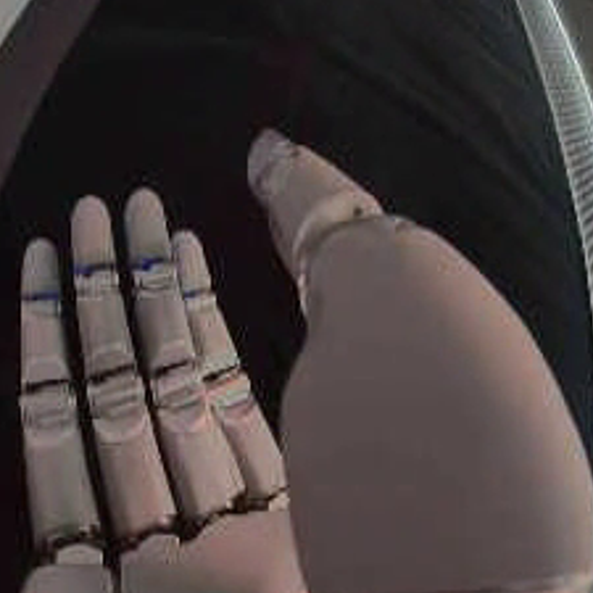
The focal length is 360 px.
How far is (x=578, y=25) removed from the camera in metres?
1.39

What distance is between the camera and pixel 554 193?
1326 mm

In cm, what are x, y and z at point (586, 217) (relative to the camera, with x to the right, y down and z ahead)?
(141.2, -31.2, 137.3)

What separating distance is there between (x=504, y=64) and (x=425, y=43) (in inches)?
24.66

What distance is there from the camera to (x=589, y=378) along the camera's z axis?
113.9 cm

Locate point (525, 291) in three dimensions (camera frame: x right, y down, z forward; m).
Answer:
(0.777, -0.015, 1.057)

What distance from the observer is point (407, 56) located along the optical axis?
1.05 metres

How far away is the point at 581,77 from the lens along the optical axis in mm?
1402

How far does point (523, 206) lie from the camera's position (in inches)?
45.95

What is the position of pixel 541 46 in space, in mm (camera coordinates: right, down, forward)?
(1466, -1209, 1626)

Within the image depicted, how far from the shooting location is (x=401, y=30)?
1.08 m

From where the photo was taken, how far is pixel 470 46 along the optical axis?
128.8cm

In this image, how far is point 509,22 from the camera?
5.292ft
